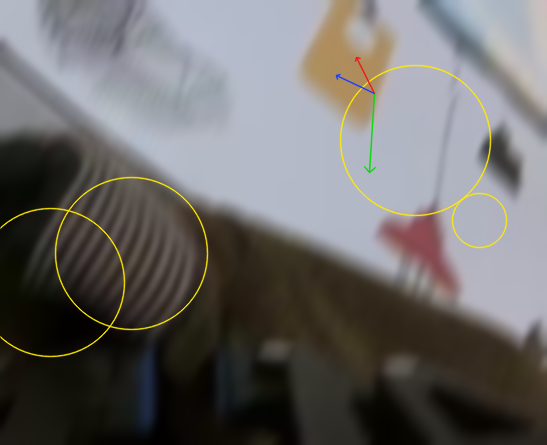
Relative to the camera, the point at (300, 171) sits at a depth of 322 millimetres.
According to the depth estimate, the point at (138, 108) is 275 millimetres from the camera.
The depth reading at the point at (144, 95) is 281 millimetres.
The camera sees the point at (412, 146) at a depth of 393 millimetres.
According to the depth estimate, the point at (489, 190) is 433 millimetres from the camera.
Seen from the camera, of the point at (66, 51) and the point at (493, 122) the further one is the point at (493, 122).
